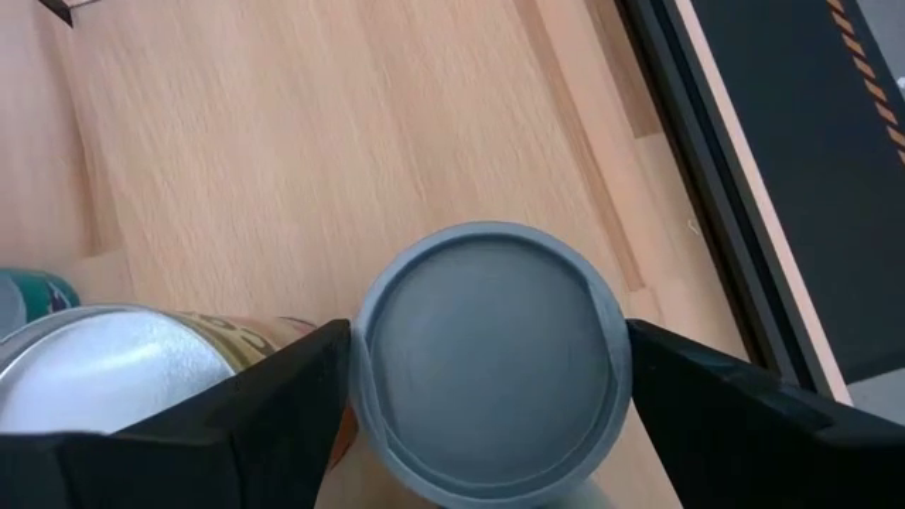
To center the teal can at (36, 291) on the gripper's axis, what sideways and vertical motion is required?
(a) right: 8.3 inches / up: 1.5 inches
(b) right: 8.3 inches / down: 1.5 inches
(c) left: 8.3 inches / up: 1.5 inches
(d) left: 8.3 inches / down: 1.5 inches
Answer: d
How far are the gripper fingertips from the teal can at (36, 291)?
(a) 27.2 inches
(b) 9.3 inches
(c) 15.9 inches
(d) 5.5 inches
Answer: b
